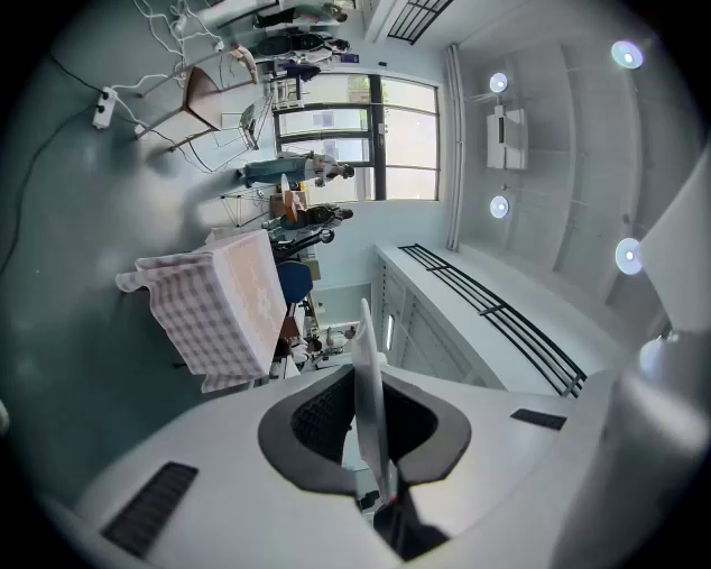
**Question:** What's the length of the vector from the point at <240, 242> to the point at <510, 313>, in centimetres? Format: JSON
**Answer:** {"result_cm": 323.7}

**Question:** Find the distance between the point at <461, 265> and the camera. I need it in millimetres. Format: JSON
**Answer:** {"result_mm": 3616}

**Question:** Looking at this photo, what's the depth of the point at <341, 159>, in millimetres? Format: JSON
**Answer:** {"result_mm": 3602}

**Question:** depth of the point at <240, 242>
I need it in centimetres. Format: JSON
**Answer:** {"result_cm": 64.2}

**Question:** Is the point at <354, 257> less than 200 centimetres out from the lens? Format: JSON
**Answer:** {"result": false}

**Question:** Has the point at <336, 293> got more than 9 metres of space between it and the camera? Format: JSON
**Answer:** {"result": false}

